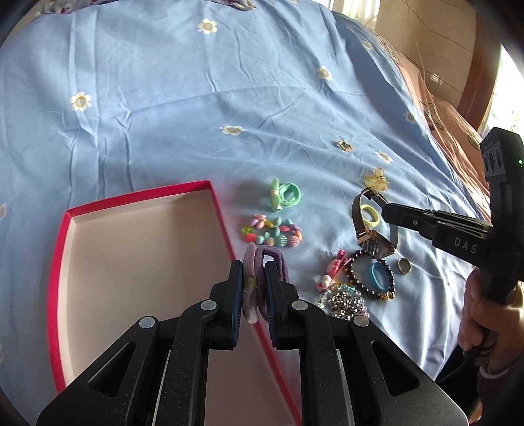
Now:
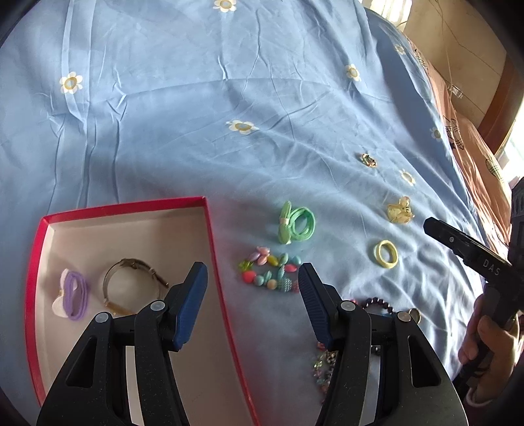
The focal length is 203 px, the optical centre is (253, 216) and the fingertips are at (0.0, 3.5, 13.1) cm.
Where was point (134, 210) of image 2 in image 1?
[150, 197]
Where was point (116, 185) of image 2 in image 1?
[131, 184]
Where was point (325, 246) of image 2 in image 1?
[312, 212]
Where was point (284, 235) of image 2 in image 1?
[275, 202]
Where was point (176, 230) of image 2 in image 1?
[187, 210]
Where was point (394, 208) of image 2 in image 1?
[370, 179]
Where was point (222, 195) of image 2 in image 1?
[222, 180]
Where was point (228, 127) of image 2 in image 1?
[221, 131]
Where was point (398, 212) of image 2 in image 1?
[374, 181]
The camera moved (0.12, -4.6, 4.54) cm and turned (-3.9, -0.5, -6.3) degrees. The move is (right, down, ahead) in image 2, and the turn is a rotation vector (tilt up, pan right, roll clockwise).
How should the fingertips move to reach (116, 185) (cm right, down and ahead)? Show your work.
Same point in image 1: (131, 184)
Lens distortion: too large to triangulate
Depth by eye ≈ 20.7 cm
Right of the camera ≈ -16.9 cm
Down from the camera ≈ -3.7 cm
Offset = (right, down, depth) - fingertips = (-16.9, -3.7, 20.7) - (0.0, 3.5, 13.1) = (-16.9, -7.2, 7.6) cm
Between the fingers? no
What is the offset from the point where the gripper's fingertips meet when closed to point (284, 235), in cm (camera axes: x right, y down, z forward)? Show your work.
Same point in image 1: (275, 202)
Lens distortion: small
Corrected for the turn = (275, 202) rotated by (3.9, 0.5, 6.3) degrees = (279, 191)
Parallax in y = 191 - 235 = -44 px
Pixels from centre = 191 - 216 = -25 px
Depth = (focal length · move down - pixels from centre · move ahead) / parallax = (203 · (-4.6) - (-25) · 4.54) / (-44) = (-933.8 - (-113.5)) / (-44) = -820.3 / (-44) = 18.6 cm
Right of the camera = (x - centre x) · depth / focal length = (284 - 253) · 18.6 / 203 = 2.8 cm
Down from the camera = (y - centre y) · depth / focal length = (235 - 216) · 18.6 / 203 = 1.7 cm
Offset = (right, down, depth) - fingertips = (2.8, 1.7, 18.6) - (0.0, 3.5, 13.1) = (2.8, -1.8, 5.5) cm
Between the fingers? no
